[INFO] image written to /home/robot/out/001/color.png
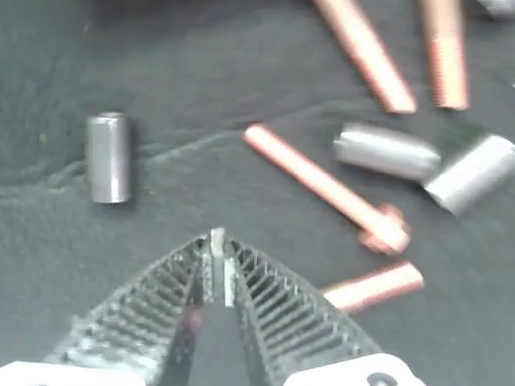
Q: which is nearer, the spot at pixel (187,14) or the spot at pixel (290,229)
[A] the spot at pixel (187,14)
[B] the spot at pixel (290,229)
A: [A] the spot at pixel (187,14)
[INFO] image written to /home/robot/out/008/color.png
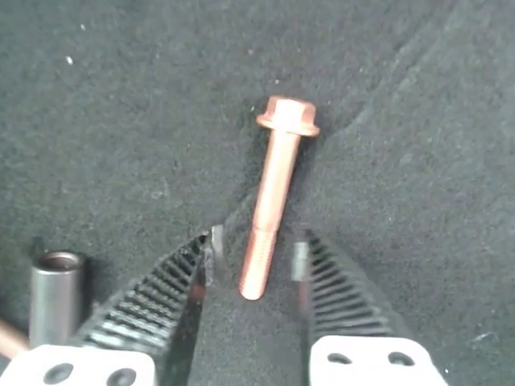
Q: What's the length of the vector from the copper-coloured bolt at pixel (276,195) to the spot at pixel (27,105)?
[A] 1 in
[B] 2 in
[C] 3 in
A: [C] 3 in
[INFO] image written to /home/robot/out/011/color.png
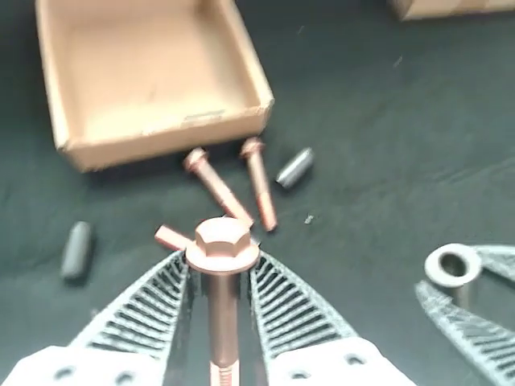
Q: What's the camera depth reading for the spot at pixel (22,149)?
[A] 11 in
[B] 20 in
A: [A] 11 in
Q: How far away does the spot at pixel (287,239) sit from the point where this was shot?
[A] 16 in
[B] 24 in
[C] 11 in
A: [C] 11 in
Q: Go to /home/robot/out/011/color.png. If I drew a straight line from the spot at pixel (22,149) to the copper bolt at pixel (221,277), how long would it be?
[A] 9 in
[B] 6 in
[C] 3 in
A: [A] 9 in
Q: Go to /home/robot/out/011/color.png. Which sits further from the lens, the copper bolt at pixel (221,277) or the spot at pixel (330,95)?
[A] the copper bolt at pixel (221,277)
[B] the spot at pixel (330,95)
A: [B] the spot at pixel (330,95)
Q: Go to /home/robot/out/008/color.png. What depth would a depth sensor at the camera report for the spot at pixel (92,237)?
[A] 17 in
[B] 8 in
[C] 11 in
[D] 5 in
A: [D] 5 in
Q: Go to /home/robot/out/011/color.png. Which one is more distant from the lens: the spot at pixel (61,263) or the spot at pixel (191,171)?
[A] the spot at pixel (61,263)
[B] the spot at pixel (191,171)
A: [B] the spot at pixel (191,171)
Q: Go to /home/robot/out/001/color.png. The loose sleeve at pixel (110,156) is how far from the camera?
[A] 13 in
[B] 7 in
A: [B] 7 in
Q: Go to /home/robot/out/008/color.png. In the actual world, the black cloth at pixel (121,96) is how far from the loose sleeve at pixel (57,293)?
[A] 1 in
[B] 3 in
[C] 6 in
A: [B] 3 in
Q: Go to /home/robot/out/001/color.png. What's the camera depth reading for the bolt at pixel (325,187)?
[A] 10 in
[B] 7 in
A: [B] 7 in
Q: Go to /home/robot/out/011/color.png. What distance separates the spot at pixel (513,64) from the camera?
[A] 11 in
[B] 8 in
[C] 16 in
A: [C] 16 in
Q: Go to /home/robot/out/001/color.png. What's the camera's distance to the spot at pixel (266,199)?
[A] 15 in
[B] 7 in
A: [B] 7 in
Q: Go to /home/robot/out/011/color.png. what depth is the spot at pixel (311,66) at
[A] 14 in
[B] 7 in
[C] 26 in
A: [A] 14 in
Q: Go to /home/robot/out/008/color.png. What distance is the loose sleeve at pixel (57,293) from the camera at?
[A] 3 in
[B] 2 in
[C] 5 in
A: [C] 5 in
